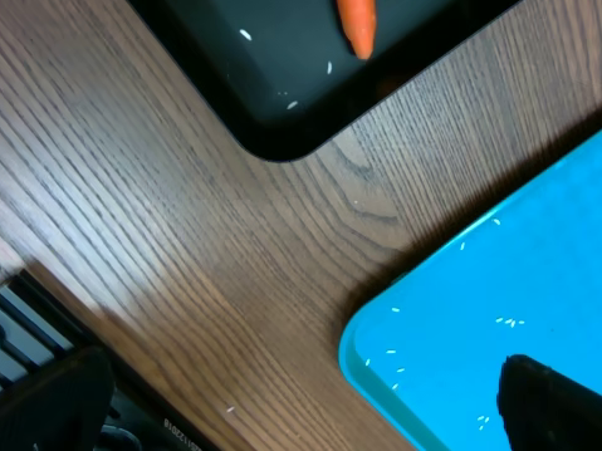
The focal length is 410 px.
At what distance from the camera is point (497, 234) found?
0.267 m

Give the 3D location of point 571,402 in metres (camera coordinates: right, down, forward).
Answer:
(0.047, 0.031, 0.070)

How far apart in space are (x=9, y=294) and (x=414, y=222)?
0.239 metres

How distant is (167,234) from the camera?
242 millimetres

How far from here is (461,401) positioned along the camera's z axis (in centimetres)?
32.5

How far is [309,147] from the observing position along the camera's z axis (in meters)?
0.191

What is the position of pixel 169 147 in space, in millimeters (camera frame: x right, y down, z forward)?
(-72, -42, 222)

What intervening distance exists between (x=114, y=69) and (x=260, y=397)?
23.7 centimetres

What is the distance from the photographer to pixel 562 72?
23.3cm

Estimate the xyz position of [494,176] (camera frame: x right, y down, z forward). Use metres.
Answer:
(0.122, -0.031, 0.254)

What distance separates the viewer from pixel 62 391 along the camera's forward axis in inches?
3.03

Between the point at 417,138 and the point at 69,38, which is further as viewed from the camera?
the point at 417,138

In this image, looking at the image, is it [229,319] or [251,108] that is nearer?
[251,108]

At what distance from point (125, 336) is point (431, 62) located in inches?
9.57

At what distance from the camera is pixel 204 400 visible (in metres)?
0.297

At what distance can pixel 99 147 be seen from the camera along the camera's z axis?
0.715ft

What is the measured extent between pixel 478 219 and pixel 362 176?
0.256 feet

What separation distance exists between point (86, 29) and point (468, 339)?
307 mm

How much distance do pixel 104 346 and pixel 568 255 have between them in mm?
322

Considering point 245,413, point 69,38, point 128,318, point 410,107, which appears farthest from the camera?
point 245,413

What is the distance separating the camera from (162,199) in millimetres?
234

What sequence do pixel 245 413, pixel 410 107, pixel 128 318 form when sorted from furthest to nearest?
1. pixel 245 413
2. pixel 128 318
3. pixel 410 107
